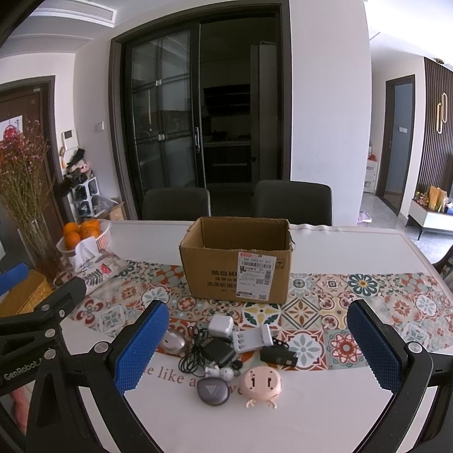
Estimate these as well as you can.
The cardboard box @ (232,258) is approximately 0.233 meters in width.
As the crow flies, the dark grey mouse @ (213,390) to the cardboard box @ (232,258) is 0.256 meters.
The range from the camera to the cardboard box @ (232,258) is 0.429 meters.
